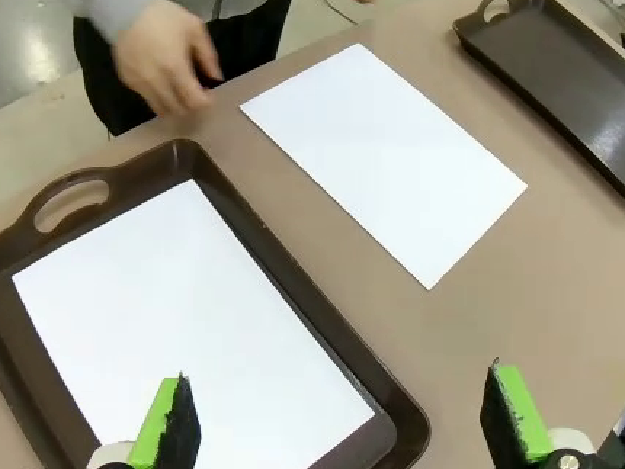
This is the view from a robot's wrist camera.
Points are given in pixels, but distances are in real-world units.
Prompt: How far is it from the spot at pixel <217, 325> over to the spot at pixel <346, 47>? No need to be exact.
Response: 419 millimeters.

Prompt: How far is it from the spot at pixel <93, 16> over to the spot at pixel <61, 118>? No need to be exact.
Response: 1365 millimeters.

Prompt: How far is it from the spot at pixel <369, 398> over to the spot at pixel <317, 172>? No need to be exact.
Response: 249 millimeters.

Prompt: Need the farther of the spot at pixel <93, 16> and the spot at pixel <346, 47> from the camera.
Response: The spot at pixel <346, 47>.

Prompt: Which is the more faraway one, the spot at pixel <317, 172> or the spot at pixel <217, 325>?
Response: The spot at pixel <317, 172>.

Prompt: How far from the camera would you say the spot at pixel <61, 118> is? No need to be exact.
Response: 1656 millimeters.

